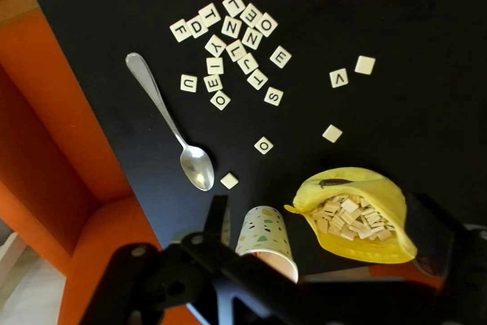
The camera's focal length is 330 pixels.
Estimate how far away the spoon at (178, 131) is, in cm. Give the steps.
Actual size: about 19.8 cm
Edge pixels: (137, 53), (209, 189)
Size in the image = sqrt((209 - 137)^2 + (189 - 53)^2) = 154 px
Distance = focal length * actual size / size in the image = 330 * 19.8 / 154 = 42.4 cm
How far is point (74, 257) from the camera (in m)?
0.936
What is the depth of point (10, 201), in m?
0.831
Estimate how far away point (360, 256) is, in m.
0.452
